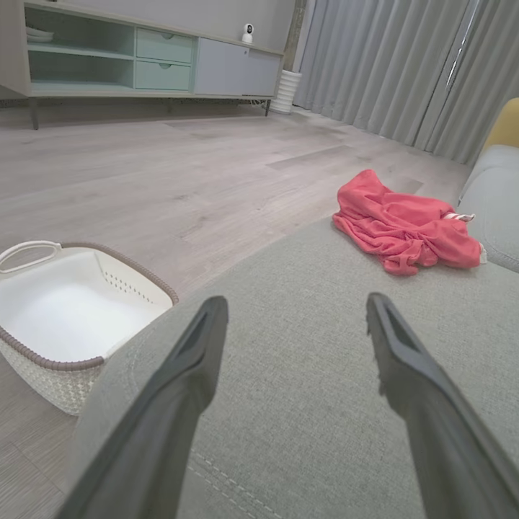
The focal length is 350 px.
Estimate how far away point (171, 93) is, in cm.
211.2
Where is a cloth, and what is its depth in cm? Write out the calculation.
Location: (392, 222)
Endpoints: (340, 203), (478, 264)
Apparent size = √((478 - 340)² + (264 - 203)²) = 151 px
Physical size ≈ 20.0 cm
Depth = focal length × physical size / apparent size = 350 × 20.0 / 151 = 46.4 cm
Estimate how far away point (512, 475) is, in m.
0.056
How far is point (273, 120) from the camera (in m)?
3.026
